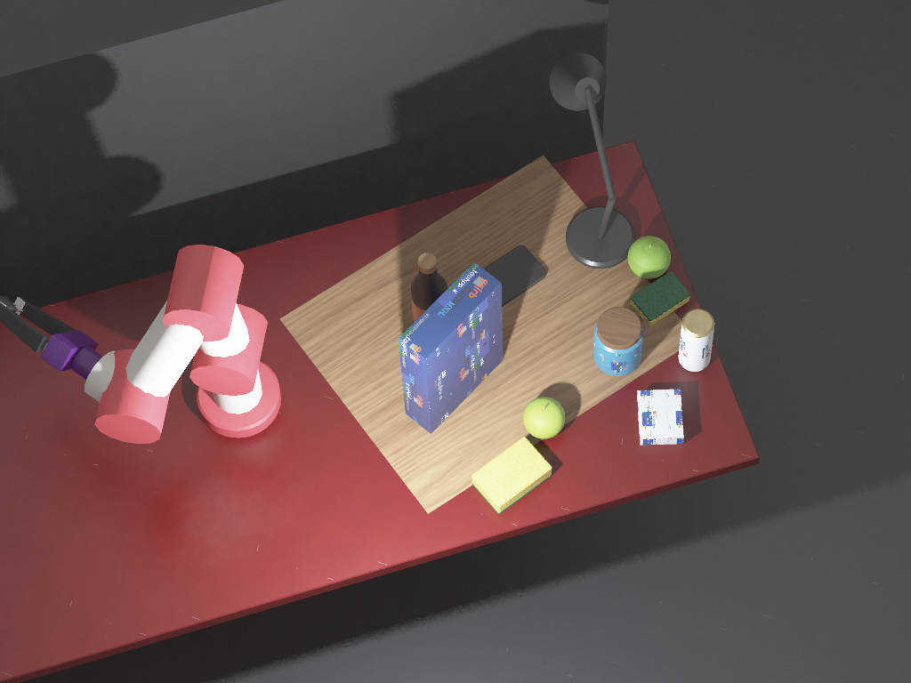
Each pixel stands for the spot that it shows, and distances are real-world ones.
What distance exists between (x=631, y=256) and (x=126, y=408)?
920 mm

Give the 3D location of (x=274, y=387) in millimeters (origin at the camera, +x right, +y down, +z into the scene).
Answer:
(-299, 76, 4688)

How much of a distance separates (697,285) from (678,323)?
2.405 ft

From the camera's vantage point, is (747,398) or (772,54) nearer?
(747,398)

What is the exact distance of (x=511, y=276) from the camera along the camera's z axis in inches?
189.01

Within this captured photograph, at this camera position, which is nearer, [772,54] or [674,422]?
[674,422]

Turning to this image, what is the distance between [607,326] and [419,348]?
365 millimetres

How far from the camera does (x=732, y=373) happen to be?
539.8 cm

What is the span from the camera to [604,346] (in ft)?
15.23

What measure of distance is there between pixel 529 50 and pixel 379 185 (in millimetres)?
426

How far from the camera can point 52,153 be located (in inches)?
186.89

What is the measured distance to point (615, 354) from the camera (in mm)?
4644

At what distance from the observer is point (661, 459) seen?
465.1 centimetres

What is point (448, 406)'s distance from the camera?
15.304 feet

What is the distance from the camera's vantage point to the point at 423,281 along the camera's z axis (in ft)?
15.09

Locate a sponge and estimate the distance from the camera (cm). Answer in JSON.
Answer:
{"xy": [660, 298], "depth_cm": 475.6}

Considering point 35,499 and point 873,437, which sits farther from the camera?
point 873,437

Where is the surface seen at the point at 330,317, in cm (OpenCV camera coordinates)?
(-21.1, -4.1, 478.3)

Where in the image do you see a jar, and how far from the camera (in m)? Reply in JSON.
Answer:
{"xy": [618, 341], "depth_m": 4.628}
